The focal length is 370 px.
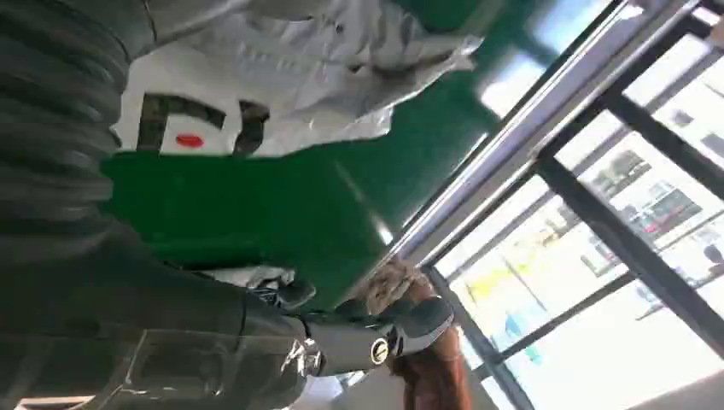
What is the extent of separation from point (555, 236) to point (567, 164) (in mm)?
558

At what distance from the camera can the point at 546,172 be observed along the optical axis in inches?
113.60

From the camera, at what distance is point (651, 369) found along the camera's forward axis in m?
2.354

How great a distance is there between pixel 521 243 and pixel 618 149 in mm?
955

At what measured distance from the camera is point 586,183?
2.720m

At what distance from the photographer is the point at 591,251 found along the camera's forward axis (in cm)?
262.9

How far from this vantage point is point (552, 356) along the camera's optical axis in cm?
271.0

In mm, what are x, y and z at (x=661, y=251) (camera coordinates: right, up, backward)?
(1957, -288, -2395)

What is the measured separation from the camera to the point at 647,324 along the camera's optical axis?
7.872 feet

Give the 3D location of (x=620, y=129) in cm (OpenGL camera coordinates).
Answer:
(184.7, 56.1, -262.3)

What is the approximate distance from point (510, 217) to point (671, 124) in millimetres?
1212

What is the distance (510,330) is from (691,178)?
5.266 ft

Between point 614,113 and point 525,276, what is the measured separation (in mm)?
1368

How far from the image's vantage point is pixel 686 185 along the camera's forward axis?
2351 millimetres

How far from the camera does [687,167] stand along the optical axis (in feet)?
7.756

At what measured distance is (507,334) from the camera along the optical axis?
2932mm

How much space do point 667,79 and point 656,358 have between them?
186.7cm

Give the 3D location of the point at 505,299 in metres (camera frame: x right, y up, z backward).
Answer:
(1.148, -0.740, -2.970)
